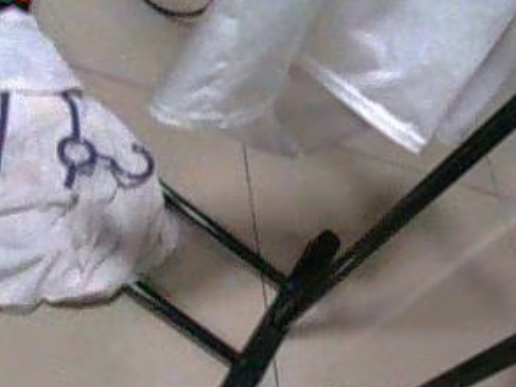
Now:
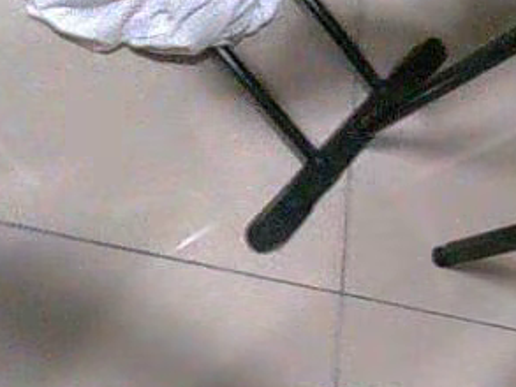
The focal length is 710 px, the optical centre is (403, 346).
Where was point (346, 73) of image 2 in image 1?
[253, 279]
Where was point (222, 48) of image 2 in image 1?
[135, 284]
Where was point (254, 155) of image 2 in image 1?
[180, 372]
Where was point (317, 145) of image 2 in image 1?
[239, 348]
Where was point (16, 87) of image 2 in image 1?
out of view
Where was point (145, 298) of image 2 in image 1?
out of view
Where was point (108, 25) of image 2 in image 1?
[25, 289]
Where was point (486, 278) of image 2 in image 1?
out of view
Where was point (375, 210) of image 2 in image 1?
out of view
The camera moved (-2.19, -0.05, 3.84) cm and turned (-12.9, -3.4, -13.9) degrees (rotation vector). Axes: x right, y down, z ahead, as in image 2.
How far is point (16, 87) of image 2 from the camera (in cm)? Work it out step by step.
Match in image 1: out of view, so can't triangulate
Estimated depth ≈ 67.2 cm
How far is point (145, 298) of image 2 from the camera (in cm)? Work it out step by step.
Match in image 1: out of view, so can't triangulate
Estimated depth ≈ 71.8 cm
